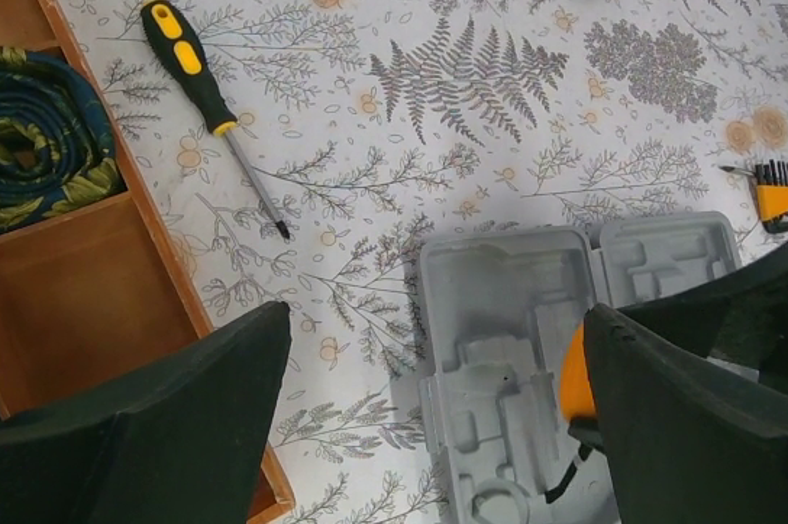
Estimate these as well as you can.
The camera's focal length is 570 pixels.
Horizontally in the frame, is the wooden tray near x=89, y=296 to the right or left of the hand?
(1) left
(2) right
1
Assume the screwdriver near x=173, y=38 stays where it is. Does the gripper need to move right to align with it?
(1) No
(2) Yes
1
can you tell me if the wooden tray near x=89, y=296 is down or up from the screwdriver near x=173, y=38 in the picture?
(1) down
(2) up
1
